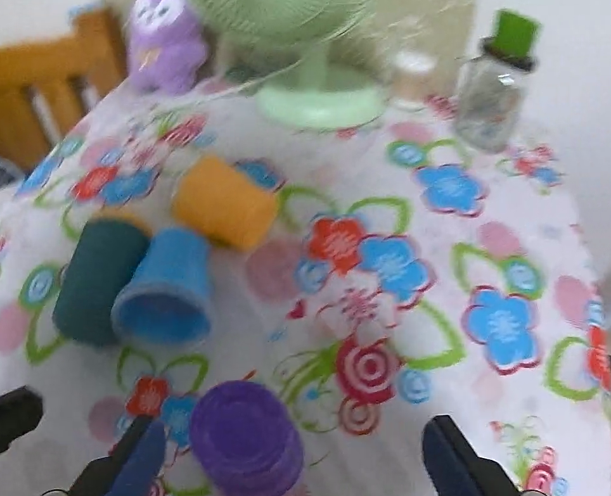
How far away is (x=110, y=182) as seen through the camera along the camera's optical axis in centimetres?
42.0

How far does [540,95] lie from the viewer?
0.51 meters

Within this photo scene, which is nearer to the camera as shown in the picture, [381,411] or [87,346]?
[381,411]

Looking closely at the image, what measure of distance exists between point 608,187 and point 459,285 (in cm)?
52.7

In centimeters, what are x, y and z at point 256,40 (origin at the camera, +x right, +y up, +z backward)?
(-5.2, 23.5, -39.1)

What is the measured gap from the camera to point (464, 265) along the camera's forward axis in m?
0.34

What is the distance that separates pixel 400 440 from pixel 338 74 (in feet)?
1.62

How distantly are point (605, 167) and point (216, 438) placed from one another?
2.451ft

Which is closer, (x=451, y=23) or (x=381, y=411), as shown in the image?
(x=381, y=411)

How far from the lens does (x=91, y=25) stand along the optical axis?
0.52 meters

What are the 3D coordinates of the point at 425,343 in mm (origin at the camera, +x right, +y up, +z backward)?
(96, -74, -293)

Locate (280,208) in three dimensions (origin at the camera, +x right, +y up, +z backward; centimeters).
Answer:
(-2.4, 3.9, -38.5)

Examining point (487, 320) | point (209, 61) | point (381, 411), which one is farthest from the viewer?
point (209, 61)

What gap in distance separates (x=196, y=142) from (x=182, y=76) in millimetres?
157

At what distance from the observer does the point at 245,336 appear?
0.969 ft

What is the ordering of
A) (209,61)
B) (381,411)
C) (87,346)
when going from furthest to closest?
1. (209,61)
2. (87,346)
3. (381,411)

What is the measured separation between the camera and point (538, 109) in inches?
20.98

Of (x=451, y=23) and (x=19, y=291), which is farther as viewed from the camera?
(x=451, y=23)

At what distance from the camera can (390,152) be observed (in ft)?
1.48

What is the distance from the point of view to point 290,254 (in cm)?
34.7

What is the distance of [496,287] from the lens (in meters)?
0.33

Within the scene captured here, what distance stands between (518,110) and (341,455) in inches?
17.22

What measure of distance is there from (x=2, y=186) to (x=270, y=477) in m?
1.03
